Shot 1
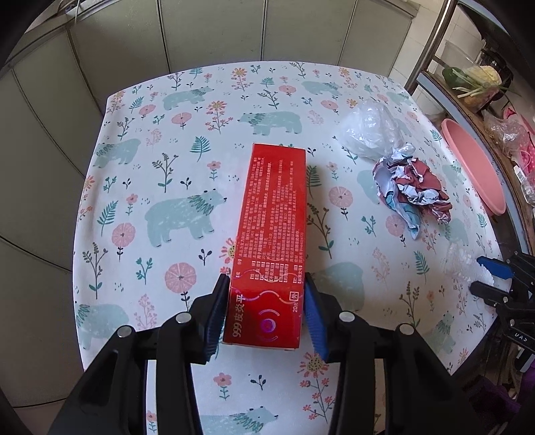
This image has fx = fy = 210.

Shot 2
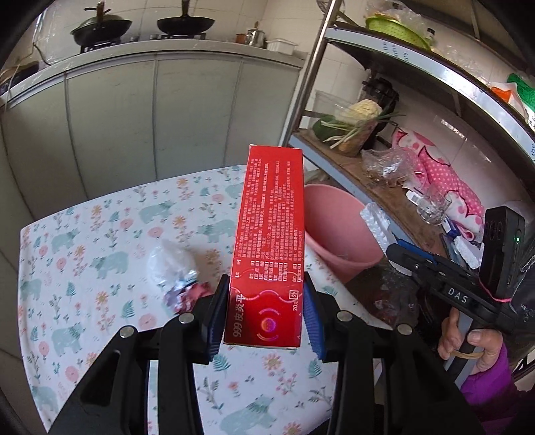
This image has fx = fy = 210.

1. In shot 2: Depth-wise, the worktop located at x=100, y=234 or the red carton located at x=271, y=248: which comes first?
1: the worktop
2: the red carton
2
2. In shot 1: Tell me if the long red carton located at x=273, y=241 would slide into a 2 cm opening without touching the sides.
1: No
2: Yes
1
